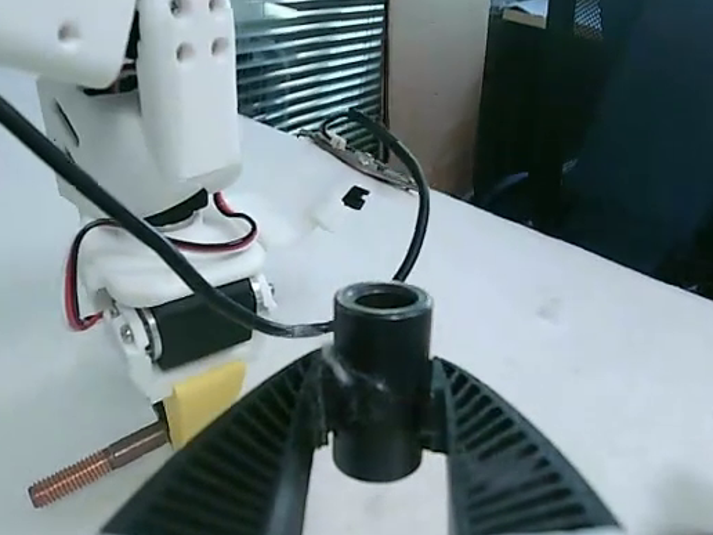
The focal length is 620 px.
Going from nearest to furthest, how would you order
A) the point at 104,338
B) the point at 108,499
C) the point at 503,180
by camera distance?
the point at 108,499, the point at 104,338, the point at 503,180

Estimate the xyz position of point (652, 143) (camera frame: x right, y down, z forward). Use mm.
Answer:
(206, -87, 424)

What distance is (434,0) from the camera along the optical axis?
1.082 metres

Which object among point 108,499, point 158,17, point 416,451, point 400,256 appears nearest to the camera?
point 416,451

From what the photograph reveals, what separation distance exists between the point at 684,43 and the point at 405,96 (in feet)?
2.398

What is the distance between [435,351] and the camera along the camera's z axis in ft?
1.077

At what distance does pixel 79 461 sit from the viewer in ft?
0.830

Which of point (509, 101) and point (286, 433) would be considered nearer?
point (286, 433)

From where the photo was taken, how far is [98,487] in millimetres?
244

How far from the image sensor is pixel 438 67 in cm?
116.6

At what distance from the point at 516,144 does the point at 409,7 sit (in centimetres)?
69.7

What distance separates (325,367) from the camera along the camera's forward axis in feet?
0.414

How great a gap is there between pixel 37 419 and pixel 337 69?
87.9 centimetres

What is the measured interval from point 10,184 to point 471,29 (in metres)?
1.007

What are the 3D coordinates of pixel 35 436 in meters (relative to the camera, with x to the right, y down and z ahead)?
(-0.129, 0.068, 0.261)

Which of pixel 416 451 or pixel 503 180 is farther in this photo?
pixel 503 180

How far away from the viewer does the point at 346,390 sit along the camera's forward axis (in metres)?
0.122

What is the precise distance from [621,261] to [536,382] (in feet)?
0.621

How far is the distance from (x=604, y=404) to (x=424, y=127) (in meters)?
0.949

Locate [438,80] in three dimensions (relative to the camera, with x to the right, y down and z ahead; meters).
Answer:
(0.156, -0.355, 1.182)

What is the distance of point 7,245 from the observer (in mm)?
372

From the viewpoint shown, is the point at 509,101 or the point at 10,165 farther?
the point at 509,101

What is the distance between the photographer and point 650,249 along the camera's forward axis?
17.52 inches
